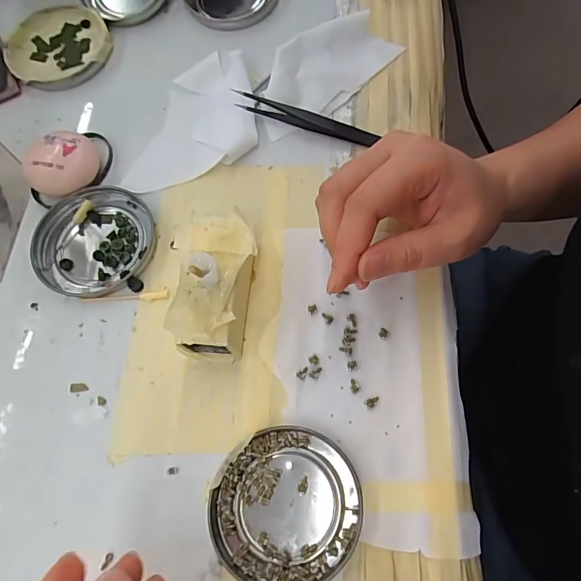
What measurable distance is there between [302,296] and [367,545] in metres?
0.14

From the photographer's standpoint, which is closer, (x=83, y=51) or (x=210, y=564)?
(x=210, y=564)

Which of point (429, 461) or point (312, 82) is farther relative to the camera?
point (312, 82)

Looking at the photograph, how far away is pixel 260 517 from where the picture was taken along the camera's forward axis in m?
0.23

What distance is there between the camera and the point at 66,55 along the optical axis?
370 millimetres

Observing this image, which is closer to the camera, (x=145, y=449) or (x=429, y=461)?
(x=429, y=461)

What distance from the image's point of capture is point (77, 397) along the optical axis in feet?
0.87

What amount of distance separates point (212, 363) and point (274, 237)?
0.09 m

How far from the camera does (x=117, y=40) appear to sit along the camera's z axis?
369 millimetres

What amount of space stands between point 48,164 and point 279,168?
6.02 inches

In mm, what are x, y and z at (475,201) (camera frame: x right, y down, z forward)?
(97, -47, 215)

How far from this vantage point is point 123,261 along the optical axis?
29.4cm

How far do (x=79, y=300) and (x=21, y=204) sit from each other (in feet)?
0.31

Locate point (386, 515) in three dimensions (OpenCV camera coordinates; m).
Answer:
(0.051, 0.119, 0.216)

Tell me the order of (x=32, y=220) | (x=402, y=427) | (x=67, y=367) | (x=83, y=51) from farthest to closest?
1. (x=83, y=51)
2. (x=32, y=220)
3. (x=67, y=367)
4. (x=402, y=427)

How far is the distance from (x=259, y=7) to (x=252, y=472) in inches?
14.16

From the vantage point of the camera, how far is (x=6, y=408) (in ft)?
0.88

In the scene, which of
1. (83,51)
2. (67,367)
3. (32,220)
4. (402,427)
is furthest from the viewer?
(83,51)

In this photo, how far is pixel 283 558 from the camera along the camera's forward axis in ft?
0.71

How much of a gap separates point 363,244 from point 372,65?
0.19m

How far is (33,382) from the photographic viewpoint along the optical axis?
0.893 ft

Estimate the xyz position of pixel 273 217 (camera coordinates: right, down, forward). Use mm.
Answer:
(-10, -49, 293)

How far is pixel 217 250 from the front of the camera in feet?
0.83
